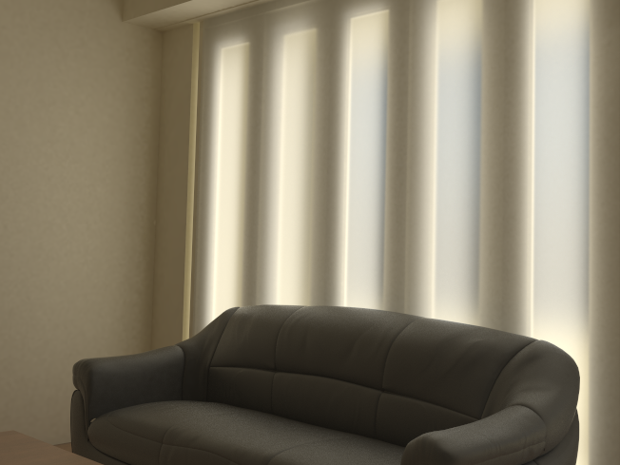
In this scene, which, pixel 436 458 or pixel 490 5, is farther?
pixel 490 5

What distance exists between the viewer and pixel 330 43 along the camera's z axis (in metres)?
4.40

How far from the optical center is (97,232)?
5325mm

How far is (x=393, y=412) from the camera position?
343 cm

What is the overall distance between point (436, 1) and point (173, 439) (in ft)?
7.44

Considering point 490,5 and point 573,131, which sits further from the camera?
point 490,5

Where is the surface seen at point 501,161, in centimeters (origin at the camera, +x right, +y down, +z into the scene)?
(83, -31, 360)

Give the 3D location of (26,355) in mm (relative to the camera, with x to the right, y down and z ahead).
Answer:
(-1631, 702, 5036)

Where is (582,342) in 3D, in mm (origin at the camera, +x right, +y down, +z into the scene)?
(1078, 437, 3303)

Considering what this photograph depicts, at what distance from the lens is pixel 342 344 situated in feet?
12.2

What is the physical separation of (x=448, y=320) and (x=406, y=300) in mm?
452

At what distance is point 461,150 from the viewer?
12.3 feet

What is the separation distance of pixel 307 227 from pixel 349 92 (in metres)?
0.75

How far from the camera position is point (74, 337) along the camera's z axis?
17.2 ft

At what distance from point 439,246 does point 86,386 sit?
5.82 ft

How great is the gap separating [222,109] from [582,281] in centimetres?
257

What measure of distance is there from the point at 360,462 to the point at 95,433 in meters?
1.50

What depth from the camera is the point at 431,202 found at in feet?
12.7

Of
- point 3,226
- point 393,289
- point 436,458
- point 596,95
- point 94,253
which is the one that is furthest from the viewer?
point 94,253

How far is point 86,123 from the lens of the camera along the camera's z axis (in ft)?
17.3

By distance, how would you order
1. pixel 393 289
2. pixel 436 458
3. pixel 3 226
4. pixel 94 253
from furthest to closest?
pixel 94 253 → pixel 3 226 → pixel 393 289 → pixel 436 458

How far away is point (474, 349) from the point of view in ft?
10.7

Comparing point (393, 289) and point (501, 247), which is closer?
point (501, 247)
